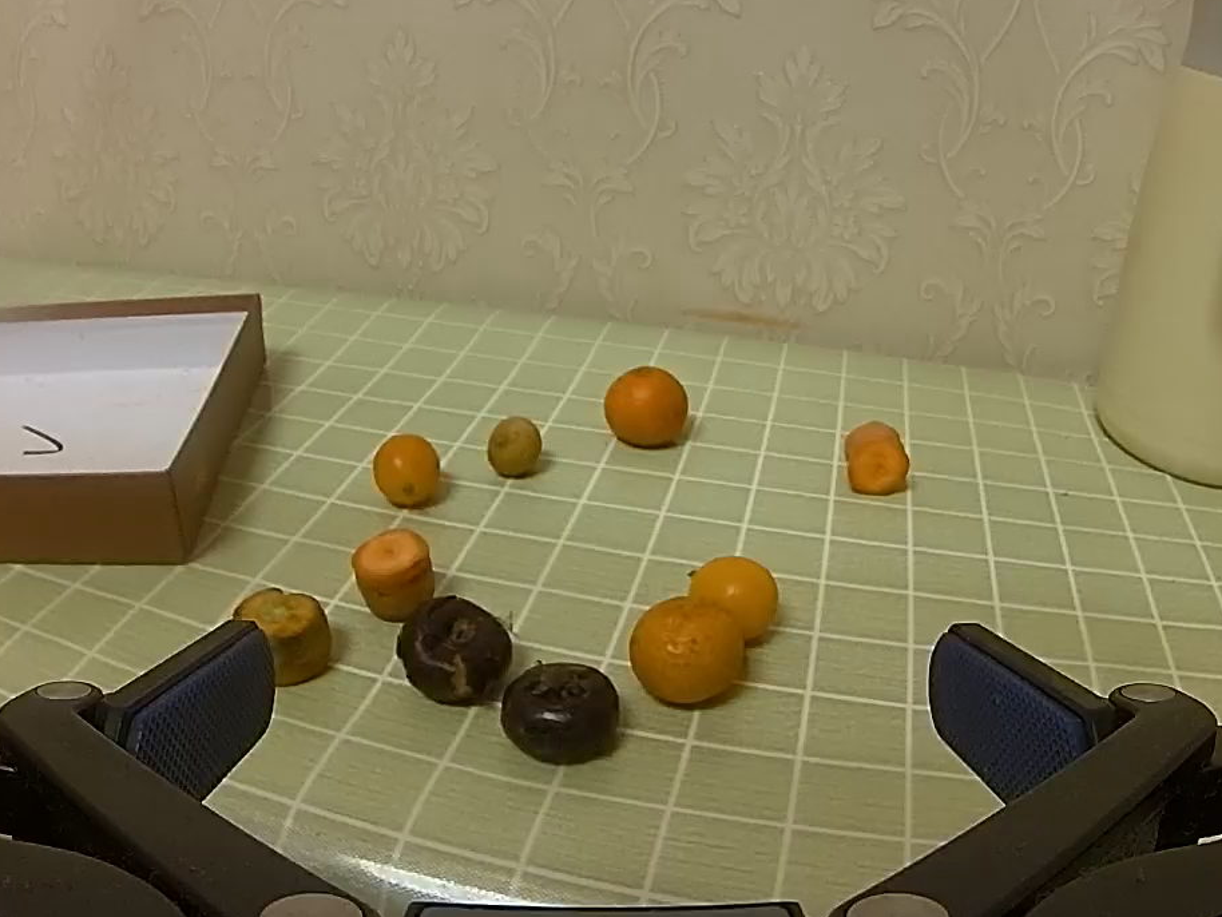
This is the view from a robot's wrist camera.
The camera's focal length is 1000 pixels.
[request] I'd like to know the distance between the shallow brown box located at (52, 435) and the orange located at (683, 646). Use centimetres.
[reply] 38.1
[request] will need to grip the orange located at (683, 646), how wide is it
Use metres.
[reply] 0.040
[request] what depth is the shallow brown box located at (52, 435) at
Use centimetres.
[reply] 50.0
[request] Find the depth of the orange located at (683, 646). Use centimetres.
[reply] 33.3
